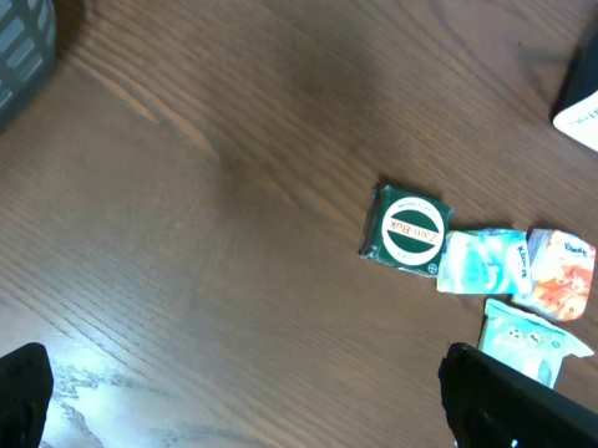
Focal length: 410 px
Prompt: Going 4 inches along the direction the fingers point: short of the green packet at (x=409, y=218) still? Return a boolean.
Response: true

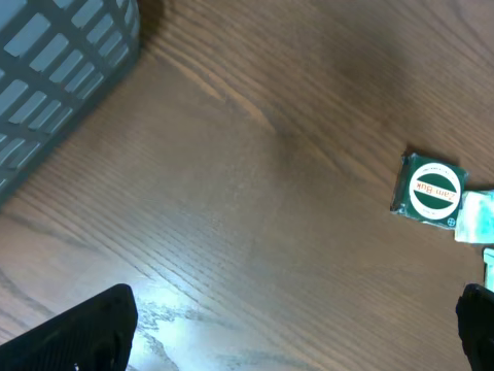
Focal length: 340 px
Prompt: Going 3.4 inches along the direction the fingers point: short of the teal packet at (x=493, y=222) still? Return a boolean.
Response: true

